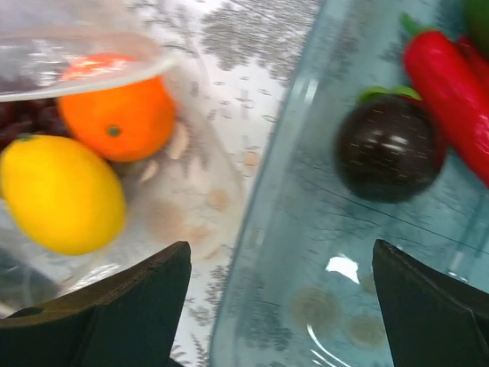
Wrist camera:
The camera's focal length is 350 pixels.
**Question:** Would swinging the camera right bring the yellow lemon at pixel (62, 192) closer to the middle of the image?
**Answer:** no

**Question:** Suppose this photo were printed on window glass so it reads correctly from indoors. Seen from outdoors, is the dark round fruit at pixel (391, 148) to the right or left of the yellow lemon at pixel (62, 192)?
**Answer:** left

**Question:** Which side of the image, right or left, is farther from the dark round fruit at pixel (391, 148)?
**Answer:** left

